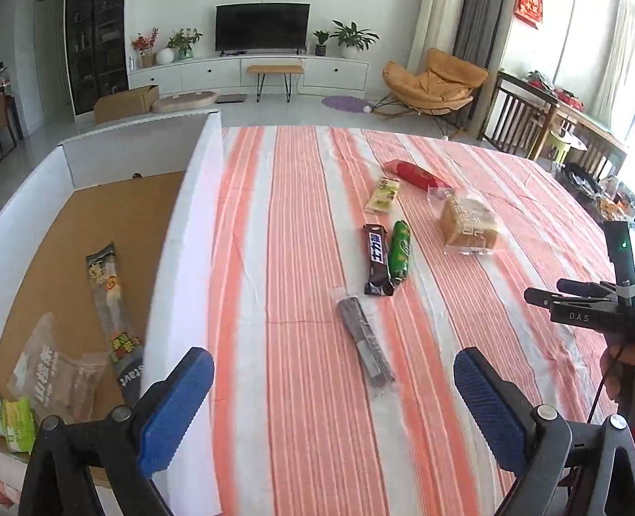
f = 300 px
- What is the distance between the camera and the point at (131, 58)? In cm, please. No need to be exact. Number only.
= 194
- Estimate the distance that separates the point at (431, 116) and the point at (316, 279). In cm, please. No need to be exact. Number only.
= 266
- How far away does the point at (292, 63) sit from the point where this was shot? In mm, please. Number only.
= 2228
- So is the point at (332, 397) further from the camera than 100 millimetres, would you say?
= Yep.
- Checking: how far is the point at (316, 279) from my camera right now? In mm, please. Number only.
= 303
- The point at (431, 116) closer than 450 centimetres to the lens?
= Yep.
